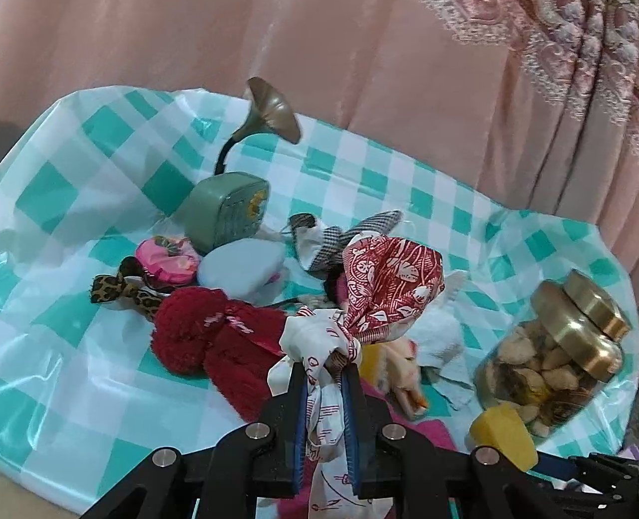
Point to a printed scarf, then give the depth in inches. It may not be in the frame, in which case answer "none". [393, 290], 5.6 inches
